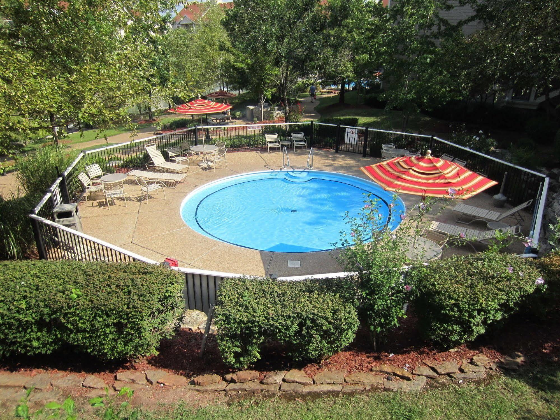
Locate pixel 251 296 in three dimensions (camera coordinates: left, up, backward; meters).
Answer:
(0.38, -1.17, -5.25)

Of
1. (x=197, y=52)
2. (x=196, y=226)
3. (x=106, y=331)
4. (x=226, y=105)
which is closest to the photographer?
(x=106, y=331)

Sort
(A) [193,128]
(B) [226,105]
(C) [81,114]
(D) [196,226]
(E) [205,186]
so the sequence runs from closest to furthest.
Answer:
1. (C) [81,114]
2. (D) [196,226]
3. (E) [205,186]
4. (A) [193,128]
5. (B) [226,105]

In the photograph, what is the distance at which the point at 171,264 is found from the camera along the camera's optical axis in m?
6.47

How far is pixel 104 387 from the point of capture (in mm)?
4613

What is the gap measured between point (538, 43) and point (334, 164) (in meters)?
8.00

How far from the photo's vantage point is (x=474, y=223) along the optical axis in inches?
421

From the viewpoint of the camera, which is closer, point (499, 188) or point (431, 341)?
point (431, 341)

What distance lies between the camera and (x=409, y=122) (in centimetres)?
2345

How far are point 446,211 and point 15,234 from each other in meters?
10.9

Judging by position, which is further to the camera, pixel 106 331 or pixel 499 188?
pixel 499 188

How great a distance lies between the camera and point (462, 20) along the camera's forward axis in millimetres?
18594

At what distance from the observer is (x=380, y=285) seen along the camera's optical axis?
528 cm

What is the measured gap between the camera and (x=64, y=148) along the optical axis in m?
12.8

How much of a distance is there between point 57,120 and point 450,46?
1514 cm

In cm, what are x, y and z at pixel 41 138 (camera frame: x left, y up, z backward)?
(1510, 450, -2448)

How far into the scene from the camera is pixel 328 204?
43.3 ft

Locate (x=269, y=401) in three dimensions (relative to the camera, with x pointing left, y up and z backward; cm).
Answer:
(12, -225, -454)

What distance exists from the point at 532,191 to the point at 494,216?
1976 millimetres

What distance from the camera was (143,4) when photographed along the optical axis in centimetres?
1132

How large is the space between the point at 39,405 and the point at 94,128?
27.8 meters

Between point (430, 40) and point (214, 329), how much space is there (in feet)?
61.3

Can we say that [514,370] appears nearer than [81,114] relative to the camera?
Yes
